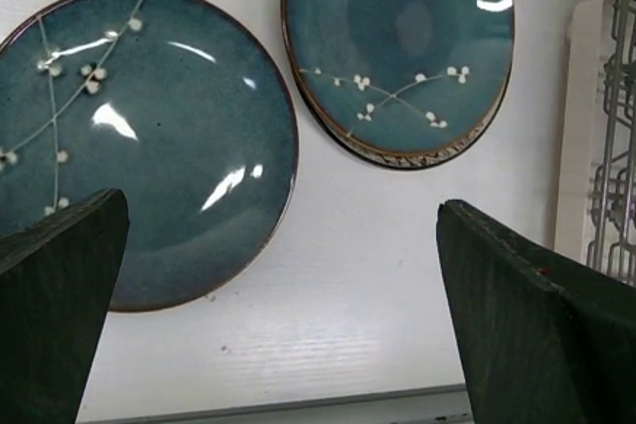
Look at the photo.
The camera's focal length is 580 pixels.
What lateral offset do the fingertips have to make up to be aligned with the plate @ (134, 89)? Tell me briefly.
The off-center distance of the plate @ (134, 89) from the gripper centerline is 10.7 cm left.
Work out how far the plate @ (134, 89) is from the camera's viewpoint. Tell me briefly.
Along the camera's viewing axis, the plate @ (134, 89) is 38.1 cm out.
